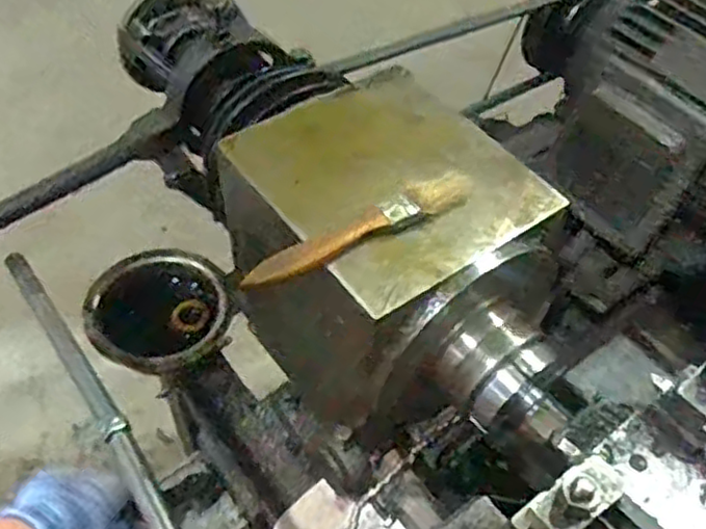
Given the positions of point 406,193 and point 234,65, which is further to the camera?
point 234,65

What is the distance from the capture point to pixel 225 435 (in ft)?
2.28

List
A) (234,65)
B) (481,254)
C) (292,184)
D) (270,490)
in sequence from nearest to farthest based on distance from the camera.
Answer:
1. (481,254)
2. (292,184)
3. (234,65)
4. (270,490)

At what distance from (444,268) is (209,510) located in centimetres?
39.9

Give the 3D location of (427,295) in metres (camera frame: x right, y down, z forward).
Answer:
(0.043, 0.018, 0.409)

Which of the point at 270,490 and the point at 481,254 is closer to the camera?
the point at 481,254

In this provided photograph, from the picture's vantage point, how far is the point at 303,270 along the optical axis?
404mm

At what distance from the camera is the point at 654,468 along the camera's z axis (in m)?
0.44

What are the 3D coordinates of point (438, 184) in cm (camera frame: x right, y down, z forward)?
(5.2, -4.8, 43.6)

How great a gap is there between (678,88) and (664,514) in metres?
0.36

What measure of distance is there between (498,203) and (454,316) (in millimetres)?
77

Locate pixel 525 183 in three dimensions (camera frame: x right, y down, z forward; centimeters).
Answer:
(10.9, -5.1, 45.4)

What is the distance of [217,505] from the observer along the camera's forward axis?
685 millimetres

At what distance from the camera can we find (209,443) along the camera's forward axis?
69.0 cm

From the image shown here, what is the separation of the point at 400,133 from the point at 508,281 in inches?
4.76

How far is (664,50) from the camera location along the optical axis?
61.9 centimetres

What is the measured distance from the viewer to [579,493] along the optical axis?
0.37m

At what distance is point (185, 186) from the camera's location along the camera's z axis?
591 millimetres

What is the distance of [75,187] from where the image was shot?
1.892ft

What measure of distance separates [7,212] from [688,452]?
506 millimetres

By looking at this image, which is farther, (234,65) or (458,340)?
(234,65)

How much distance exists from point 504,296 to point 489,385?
6.2 cm

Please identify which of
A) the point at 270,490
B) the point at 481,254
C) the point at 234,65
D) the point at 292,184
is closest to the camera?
the point at 481,254
